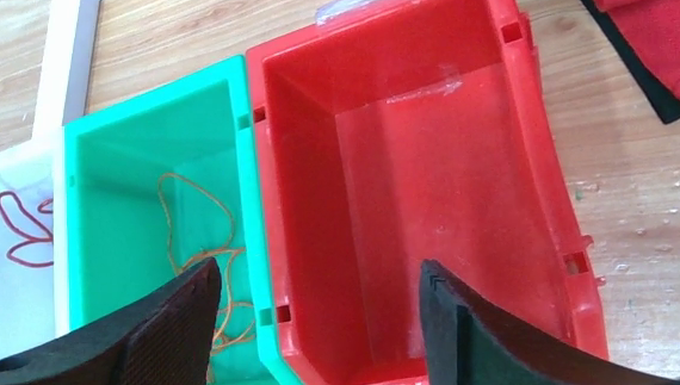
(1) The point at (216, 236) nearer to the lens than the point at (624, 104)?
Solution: nope
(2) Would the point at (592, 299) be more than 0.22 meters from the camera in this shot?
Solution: nope
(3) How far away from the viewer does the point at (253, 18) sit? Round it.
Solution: approx. 0.35 meters
